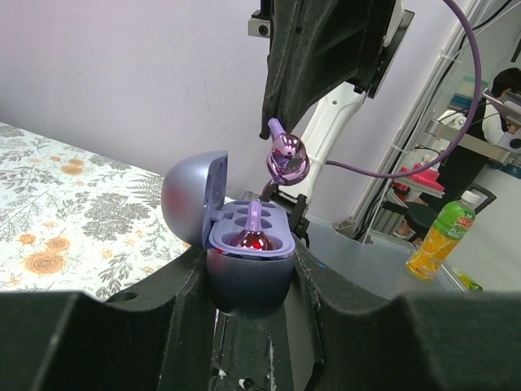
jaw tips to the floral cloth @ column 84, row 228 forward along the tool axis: 19.6 centimetres
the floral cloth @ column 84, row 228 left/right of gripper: Left
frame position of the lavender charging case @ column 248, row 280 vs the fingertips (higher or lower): Lower
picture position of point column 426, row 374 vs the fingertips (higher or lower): Lower
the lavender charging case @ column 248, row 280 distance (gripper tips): 5.9 centimetres
